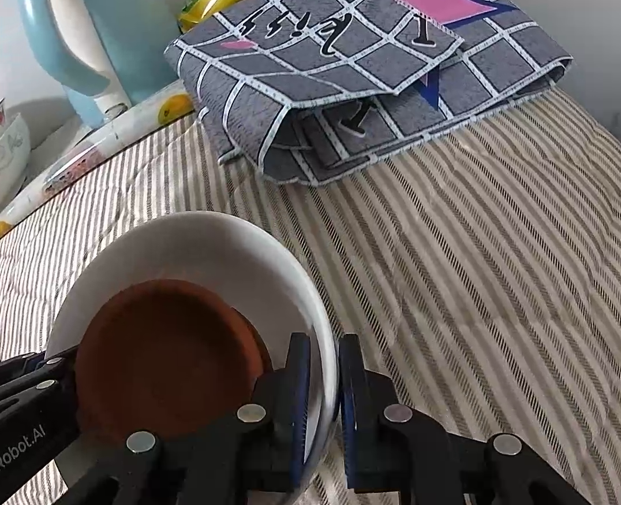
- Camera-to-point 426,404 range? Give it in inches.
= 5.2
- How far does the camera sit from point 138,18? Give it in inches.
= 9.9
- What's the distance from my viewpoint to point 414,359? Give it in inches.
= 5.6
- Any idea how far point 384,415 is from point 231,101? Give it in inches.
= 6.7
- Of point 562,350 and point 384,415, which is a longer way from the camera?
= point 562,350
- How far is it from point 378,267 over to point 414,359? Give it in inches.
= 1.9
- Distance, point 426,404 to point 138,18? Give it in inches.
= 14.6
- Tell me the distance from the viewpoint to point 231,101. Give it in inches.
= 7.0
